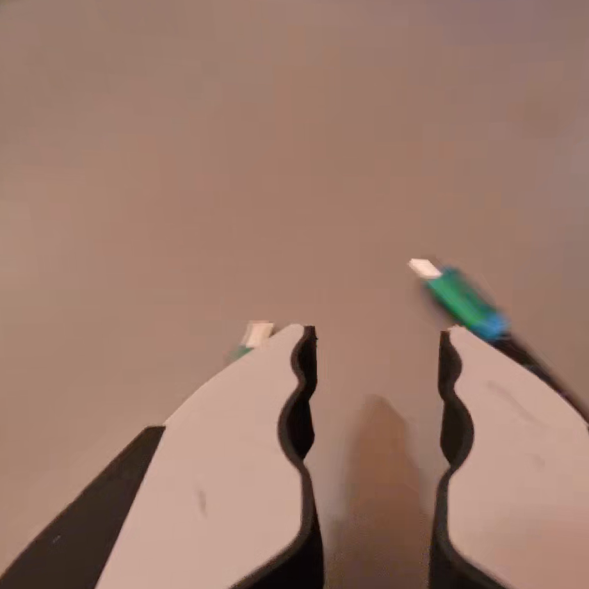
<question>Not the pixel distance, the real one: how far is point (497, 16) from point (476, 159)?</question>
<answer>The 3D distance between point (497, 16) and point (476, 159) comes to 8.8 cm.</answer>
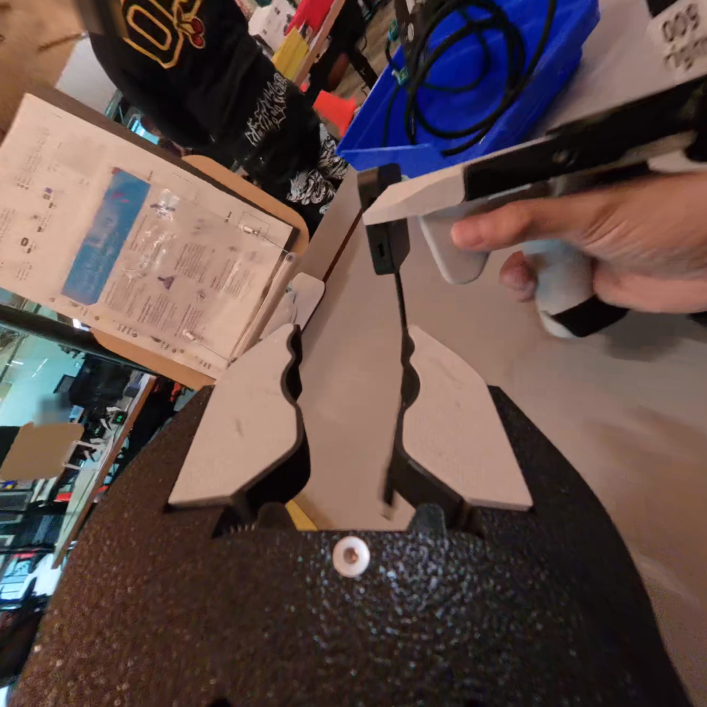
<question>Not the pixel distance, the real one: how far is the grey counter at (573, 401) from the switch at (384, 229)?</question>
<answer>The 3D distance between the grey counter at (573, 401) and the switch at (384, 229) comes to 19.5 cm.</answer>
